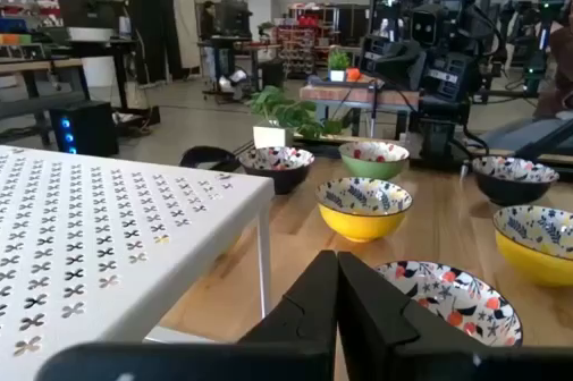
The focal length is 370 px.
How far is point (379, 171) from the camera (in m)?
0.601
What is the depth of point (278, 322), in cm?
6.4
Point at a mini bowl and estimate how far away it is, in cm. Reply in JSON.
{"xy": [445, 288], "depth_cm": 31.4}
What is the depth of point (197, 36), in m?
4.864
